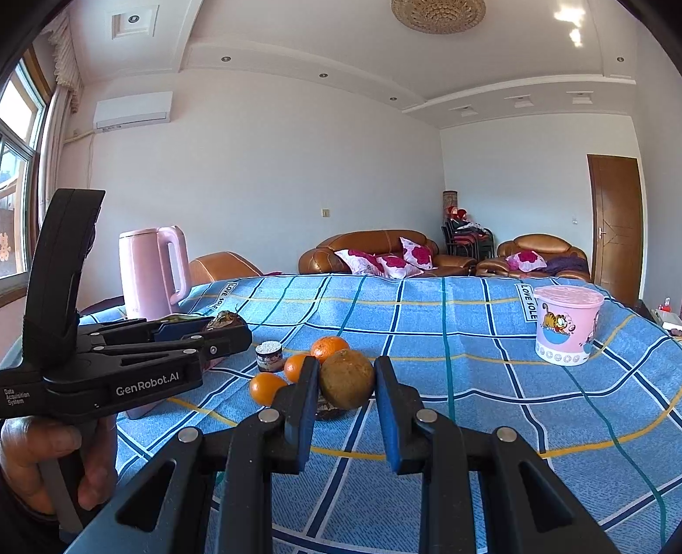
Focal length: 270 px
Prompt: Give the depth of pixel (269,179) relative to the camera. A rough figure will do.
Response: 2.6 m

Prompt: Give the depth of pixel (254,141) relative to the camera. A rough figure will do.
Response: 2.4 m

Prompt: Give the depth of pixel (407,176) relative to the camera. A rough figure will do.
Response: 3.7 m

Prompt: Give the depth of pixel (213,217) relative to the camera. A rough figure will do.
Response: 2.3 m

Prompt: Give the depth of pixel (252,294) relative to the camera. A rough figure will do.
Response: 0.6 m

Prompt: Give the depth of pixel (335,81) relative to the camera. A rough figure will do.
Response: 2.7 m

